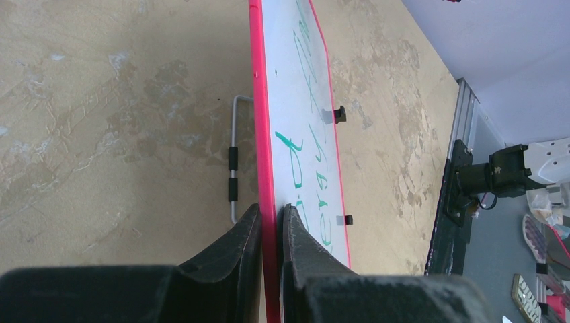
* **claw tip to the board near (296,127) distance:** 66 mm
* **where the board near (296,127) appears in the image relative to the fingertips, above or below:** above
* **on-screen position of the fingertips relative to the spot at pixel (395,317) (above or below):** above
